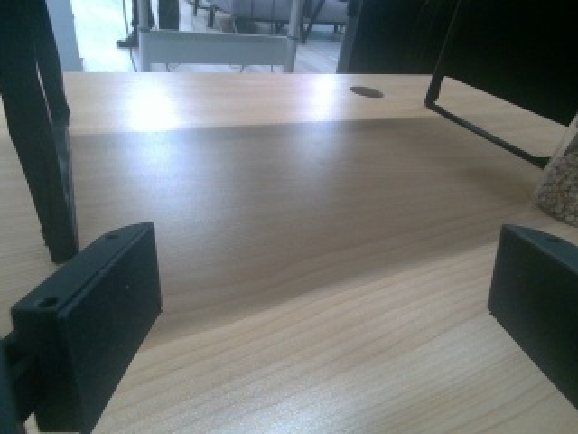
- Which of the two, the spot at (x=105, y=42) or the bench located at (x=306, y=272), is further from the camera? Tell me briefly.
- I think the spot at (x=105, y=42).
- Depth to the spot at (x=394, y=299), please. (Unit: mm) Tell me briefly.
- About 231 millimeters from the camera.
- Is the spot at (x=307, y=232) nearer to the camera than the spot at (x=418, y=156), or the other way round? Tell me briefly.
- The spot at (x=307, y=232).
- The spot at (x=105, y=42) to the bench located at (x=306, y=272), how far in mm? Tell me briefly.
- The distance is about 3006 millimeters.
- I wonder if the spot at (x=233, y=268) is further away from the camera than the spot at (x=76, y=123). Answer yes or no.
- No
